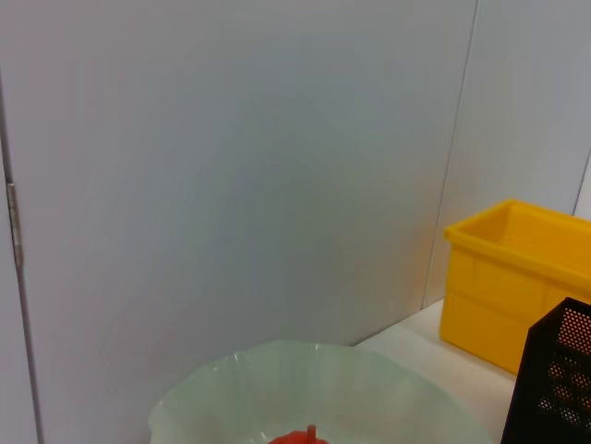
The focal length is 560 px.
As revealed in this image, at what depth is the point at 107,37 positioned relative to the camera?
282 millimetres

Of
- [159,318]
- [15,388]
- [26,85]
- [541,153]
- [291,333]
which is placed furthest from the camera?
[541,153]

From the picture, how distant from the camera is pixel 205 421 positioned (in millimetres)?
387

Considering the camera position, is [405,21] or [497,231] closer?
[405,21]

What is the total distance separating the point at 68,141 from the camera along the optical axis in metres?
0.285

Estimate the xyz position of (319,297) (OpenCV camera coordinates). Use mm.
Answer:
(25, 62, 477)

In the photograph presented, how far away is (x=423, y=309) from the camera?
0.618 metres

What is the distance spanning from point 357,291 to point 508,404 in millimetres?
156

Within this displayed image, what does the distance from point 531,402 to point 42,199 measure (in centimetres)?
33.9

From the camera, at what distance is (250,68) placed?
349 millimetres

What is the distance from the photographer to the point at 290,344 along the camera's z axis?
0.437m

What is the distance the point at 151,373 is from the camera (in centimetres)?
37.6

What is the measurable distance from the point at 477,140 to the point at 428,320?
194 millimetres

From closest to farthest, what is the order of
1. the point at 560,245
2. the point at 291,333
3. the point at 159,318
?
1. the point at 159,318
2. the point at 291,333
3. the point at 560,245

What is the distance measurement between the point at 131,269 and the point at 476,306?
1.066 ft

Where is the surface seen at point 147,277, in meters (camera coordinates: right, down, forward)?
(-0.087, 0.033, 0.346)

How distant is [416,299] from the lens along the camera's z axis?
60.2 centimetres

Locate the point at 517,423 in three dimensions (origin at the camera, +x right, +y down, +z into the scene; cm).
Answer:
(16.2, 14.1, 40.4)

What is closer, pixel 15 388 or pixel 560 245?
pixel 15 388

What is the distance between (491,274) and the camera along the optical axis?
496 millimetres

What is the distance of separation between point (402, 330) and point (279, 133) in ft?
0.929

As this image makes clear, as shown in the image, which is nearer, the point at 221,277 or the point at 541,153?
the point at 221,277

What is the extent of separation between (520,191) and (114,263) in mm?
546
